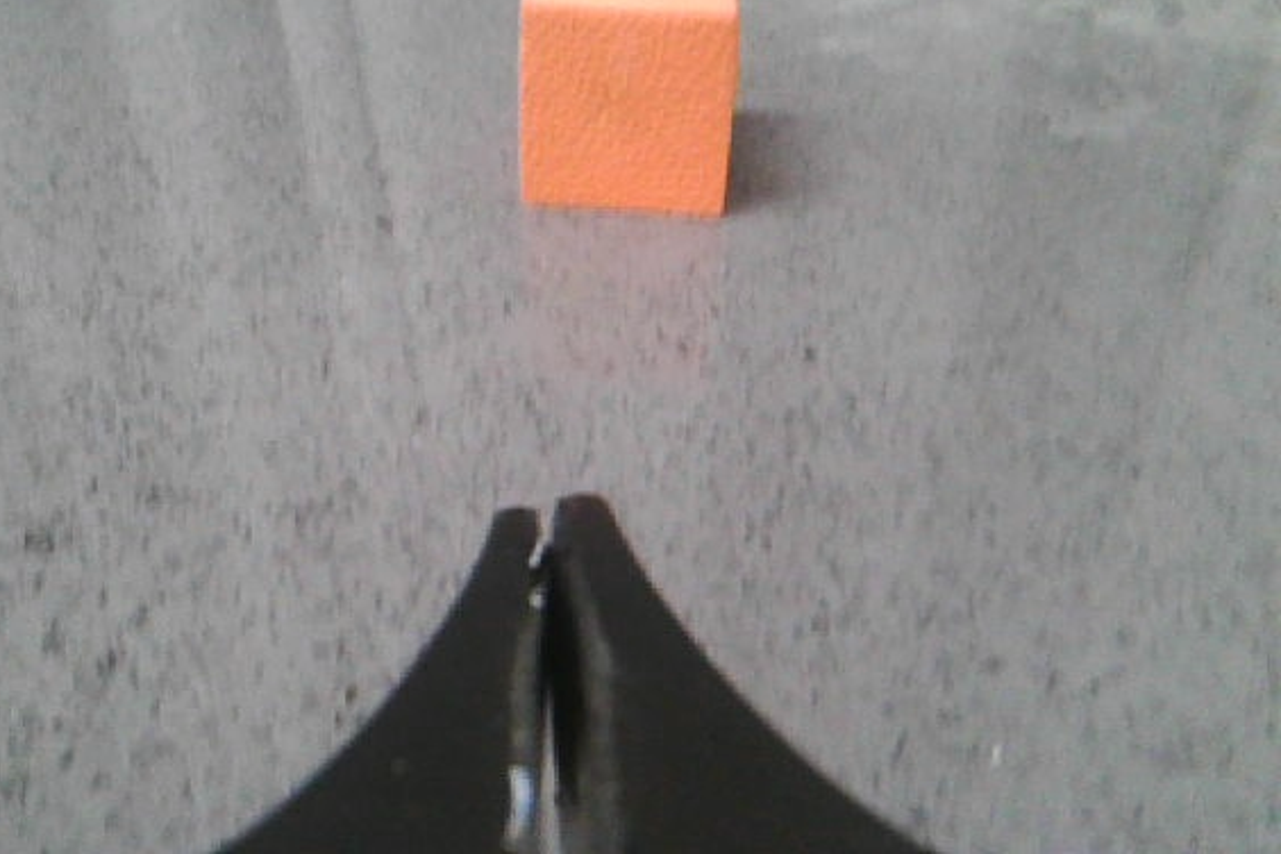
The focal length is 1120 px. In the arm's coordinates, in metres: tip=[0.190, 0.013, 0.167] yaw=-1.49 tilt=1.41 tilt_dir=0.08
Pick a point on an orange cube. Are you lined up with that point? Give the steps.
Orange cube: pixel (628, 73)
Going straight down, the gripper lands: below the image
Gap right in the image: about 0.019 m
Gap up in the image: about 0.207 m
Image right, in the arm's axes = (cos(yaw), sin(yaw)) = (cos(-1.49), sin(-1.49)) = (0.081, -0.997)
Image up, in the arm's axes = (-sin(yaw), cos(yaw)) = (0.997, 0.081)
Move = gap right * image right + gap up * image up = 0.019 * (0.081, -0.997) + 0.207 * (0.997, 0.081) = (0.208, -0.002) m
New position = tip + move = (0.190, 0.013) + (0.208, -0.002) = (0.398, 0.011) m
Distance to move = sqrt(0.208^2 + (-0.002)^2) = 0.208 m
Lined up (within 0.02 m)? 0.208 >= 0.02, so no
